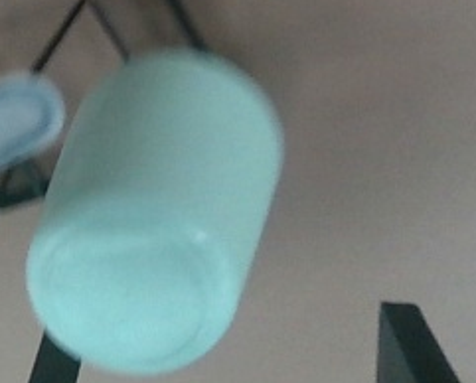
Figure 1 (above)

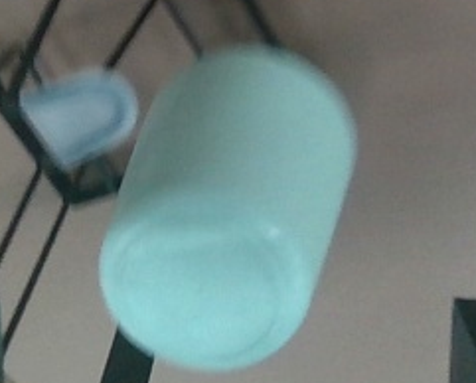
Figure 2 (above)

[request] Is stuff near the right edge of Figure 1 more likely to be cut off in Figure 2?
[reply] yes
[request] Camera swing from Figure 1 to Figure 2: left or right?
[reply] left
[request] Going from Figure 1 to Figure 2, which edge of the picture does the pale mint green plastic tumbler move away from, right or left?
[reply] left
